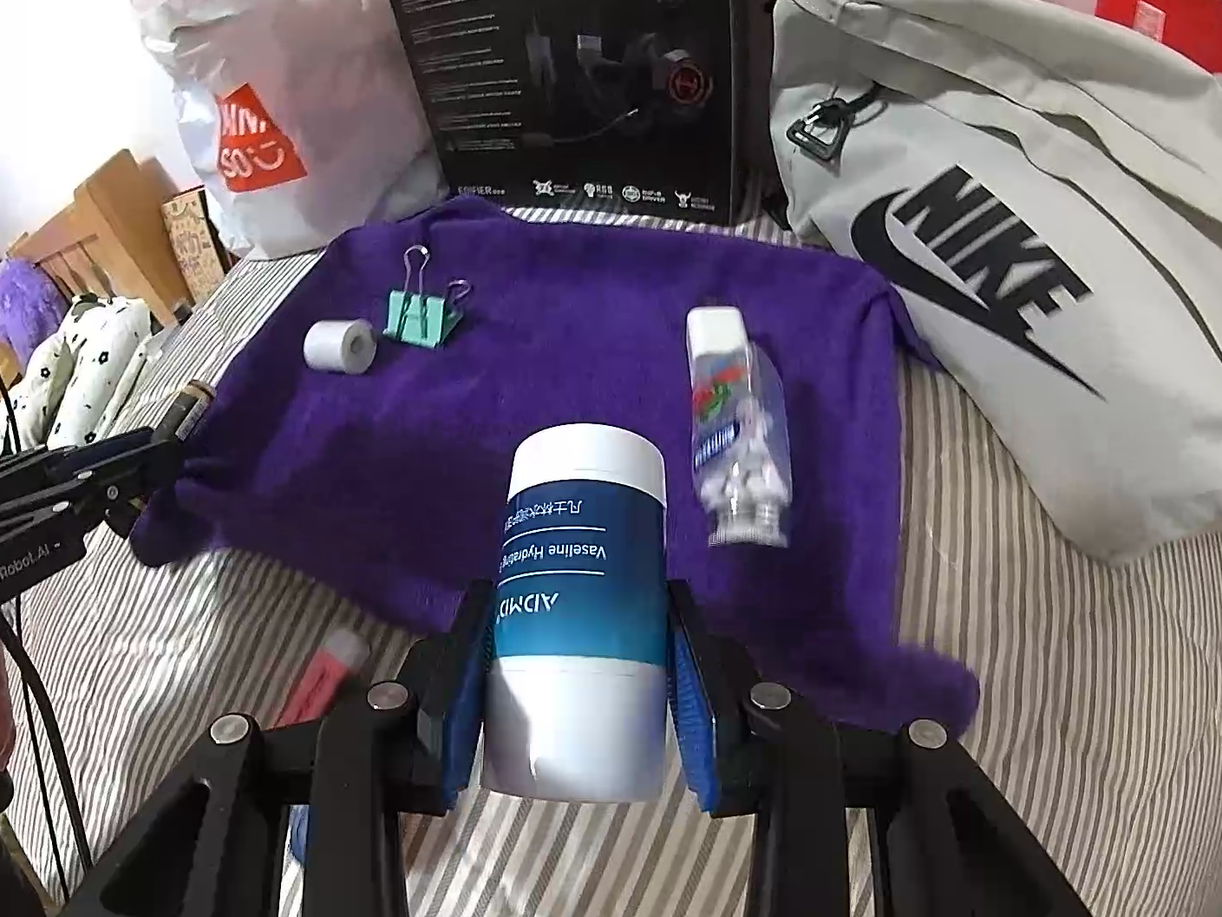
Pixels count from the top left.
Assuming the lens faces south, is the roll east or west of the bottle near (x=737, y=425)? east
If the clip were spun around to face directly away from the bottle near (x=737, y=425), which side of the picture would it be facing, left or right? left
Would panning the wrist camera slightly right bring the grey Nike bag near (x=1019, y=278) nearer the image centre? yes
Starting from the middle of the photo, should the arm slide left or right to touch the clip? left
